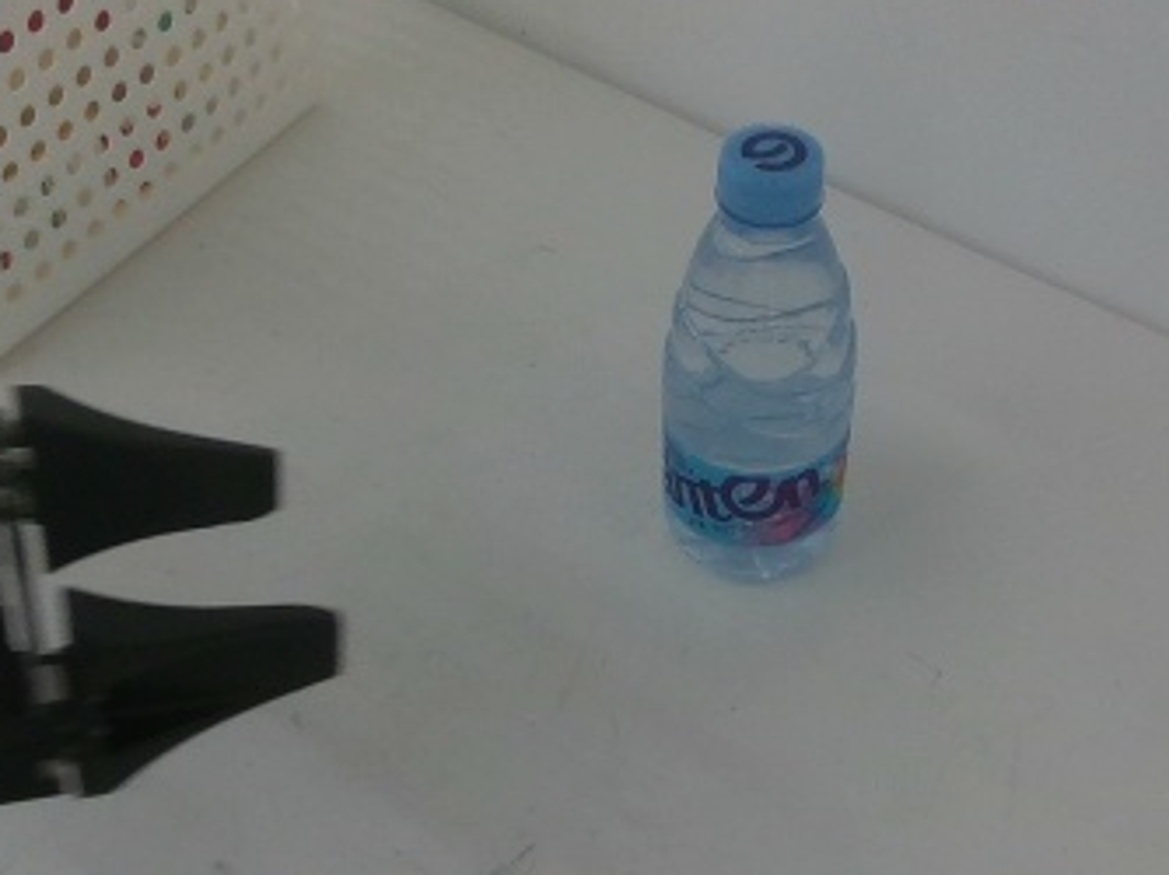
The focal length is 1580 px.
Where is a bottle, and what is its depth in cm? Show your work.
Pixel: (761, 369)
Edges: (663, 351), (855, 351)
Size in the image = 855 - 663 = 192 px
True size ~ 6.1 cm
Depth = focal length * true size / size in the image = 1580 * 6.1 / 192 = 50.2 cm
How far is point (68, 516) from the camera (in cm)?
44.5
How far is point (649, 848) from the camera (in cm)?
49.7
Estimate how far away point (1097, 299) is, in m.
0.673
